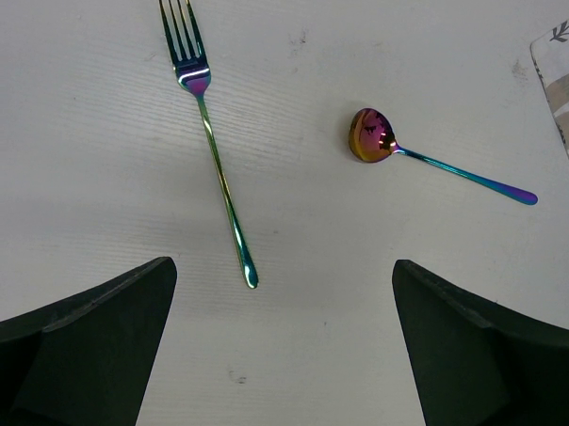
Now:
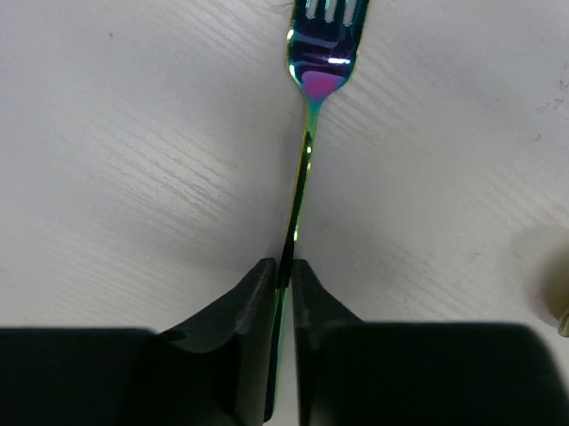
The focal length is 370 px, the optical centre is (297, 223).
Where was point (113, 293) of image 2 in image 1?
[120, 237]
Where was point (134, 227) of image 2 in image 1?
[118, 192]
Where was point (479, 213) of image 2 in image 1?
[290, 116]
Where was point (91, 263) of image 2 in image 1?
[102, 223]
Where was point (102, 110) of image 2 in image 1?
[81, 136]
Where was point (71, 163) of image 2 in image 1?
[74, 169]
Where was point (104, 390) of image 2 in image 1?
on the gripper
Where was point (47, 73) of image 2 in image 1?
[49, 128]
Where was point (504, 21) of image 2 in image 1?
[250, 26]
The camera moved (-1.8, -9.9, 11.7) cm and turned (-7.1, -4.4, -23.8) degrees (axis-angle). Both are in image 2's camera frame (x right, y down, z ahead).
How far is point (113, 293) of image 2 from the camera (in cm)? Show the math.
In image 1: (120, 237)
Lens distortion: small
Corrected for the turn = (120, 237) rotated by (7.1, 4.4, 23.8) degrees = (169, 127)
Parallax in y = 127 - 293 = -166 px
Pixels from centre = 127 - 223 = -96 px
Depth = (focal length * move down - pixels from centre * move ahead) / parallax = (370 * (-9.9) - (-96) * 11.7) / (-166) = (-3663 - (-1123.2)) / (-166) = -2539.8 / (-166) = 15.3 cm
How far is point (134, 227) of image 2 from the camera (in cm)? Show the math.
In image 1: (118, 192)
Lens distortion: small
Corrected for the turn = (118, 192) rotated by (7.1, 4.4, 23.8) degrees = (183, 84)
Parallax in y = 84 - 227 = -143 px
Pixels from centre = 84 - 223 = -139 px
Depth = (focal length * move down - pixels from centre * move ahead) / parallax = (370 * (-9.9) - (-139) * 11.7) / (-143) = (-3663 - (-1626.3)) / (-143) = -2036.7 / (-143) = 14.2 cm
